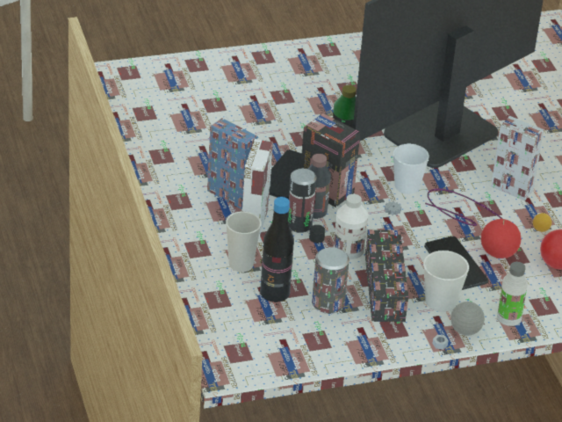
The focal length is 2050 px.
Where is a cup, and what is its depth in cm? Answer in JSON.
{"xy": [242, 239], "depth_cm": 407.8}
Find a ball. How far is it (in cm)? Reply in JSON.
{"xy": [467, 318], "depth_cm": 399.0}
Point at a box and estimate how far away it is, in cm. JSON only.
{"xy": [336, 153], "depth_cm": 424.0}
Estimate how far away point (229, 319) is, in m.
4.029
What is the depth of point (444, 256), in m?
4.086
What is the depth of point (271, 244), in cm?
399.1
